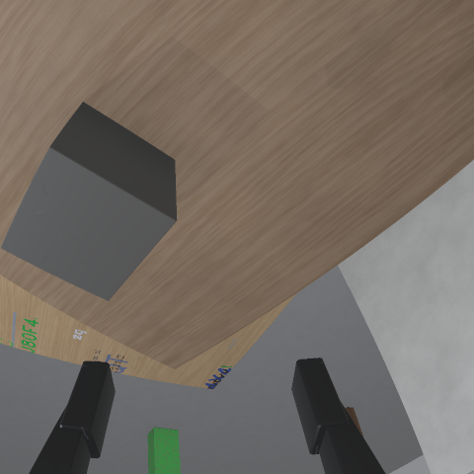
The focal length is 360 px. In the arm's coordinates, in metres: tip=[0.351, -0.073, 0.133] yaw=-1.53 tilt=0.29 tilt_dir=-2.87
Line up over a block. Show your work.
Block: pixel (95, 204)
Where the gripper would land: (185, 177)
Offset right in the image ≈ -0.039 m
Offset up in the image ≈ 0.023 m (as if seen from straight overhead; perspective puts the point's pixel below the landing spot)
Image right, in the arm's axes = (cos(yaw), sin(yaw)) = (cos(-1.53), sin(-1.53)) = (0.041, -0.999)
Image up, in the arm's axes = (-sin(yaw), cos(yaw)) = (0.999, 0.041)
Move = offset right × image right + offset up × image up = -0.039 × (0.041, -0.999) + 0.023 × (0.999, 0.041) = (0.021, 0.040) m
Goal = tip + move = (0.351, -0.073) + (0.021, 0.040) = (0.372, -0.033) m
Length of the move = √(0.021² + 0.040²) = 0.045 m
Lined up before moving (within 0.02 m)? 0.045 ≥ 0.02, so no
